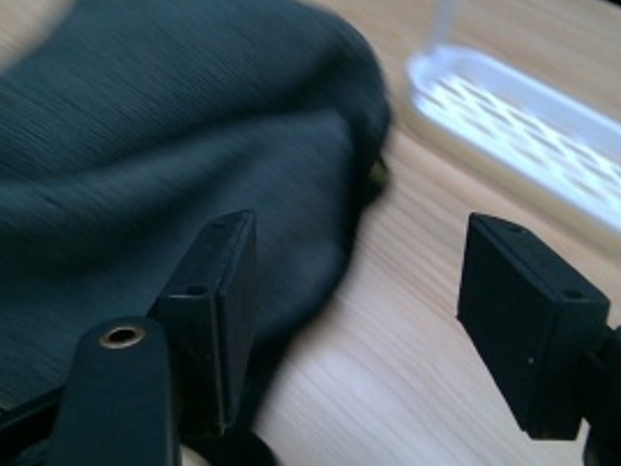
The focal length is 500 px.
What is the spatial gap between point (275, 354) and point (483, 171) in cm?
15.0

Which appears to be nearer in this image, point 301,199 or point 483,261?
point 483,261

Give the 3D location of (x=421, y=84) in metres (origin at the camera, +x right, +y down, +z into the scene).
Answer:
(0.060, -0.080, 0.269)

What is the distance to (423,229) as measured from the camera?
0.23 m

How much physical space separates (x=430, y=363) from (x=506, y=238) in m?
0.11

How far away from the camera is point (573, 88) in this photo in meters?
0.34

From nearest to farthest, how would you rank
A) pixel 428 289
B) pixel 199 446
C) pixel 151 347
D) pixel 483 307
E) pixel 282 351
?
pixel 151 347, pixel 483 307, pixel 199 446, pixel 282 351, pixel 428 289

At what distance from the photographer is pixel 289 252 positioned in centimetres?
19.5

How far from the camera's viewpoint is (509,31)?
387mm

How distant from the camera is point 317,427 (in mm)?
163

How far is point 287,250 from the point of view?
195 mm

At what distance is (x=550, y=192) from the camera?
0.777 feet

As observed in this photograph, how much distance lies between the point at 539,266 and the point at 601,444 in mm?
26

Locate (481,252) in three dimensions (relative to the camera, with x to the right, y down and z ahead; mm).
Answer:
(31, 4, 92)

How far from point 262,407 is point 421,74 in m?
0.20

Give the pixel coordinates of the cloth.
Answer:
(132,153)

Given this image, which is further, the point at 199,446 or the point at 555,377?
the point at 199,446

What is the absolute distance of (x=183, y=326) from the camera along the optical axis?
2.78 inches
